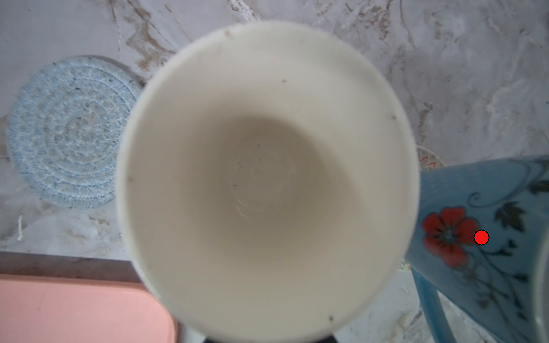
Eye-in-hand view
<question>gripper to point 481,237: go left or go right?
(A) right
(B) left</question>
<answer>(A) right</answer>
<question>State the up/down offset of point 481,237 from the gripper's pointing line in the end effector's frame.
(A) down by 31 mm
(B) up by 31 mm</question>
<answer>(B) up by 31 mm</answer>
